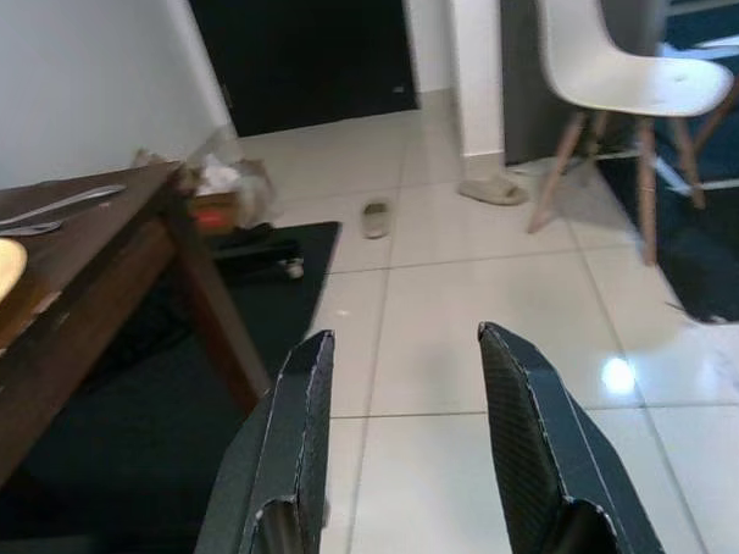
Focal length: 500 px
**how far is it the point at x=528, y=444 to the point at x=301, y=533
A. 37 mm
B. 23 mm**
A. 37 mm

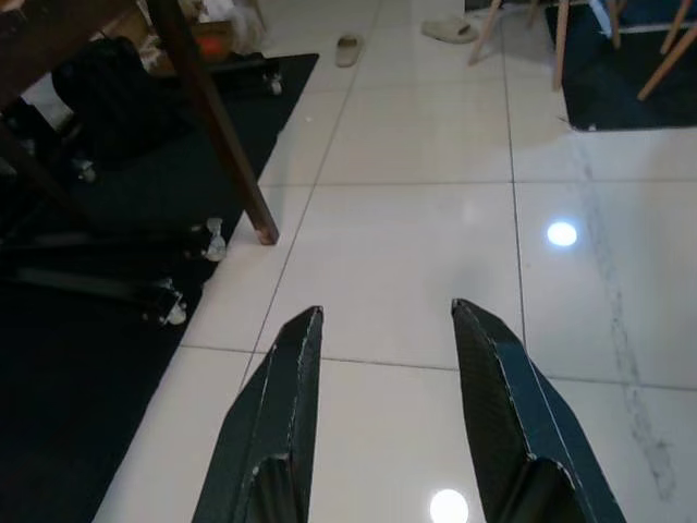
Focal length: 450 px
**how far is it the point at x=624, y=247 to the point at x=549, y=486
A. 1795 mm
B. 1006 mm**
B. 1006 mm

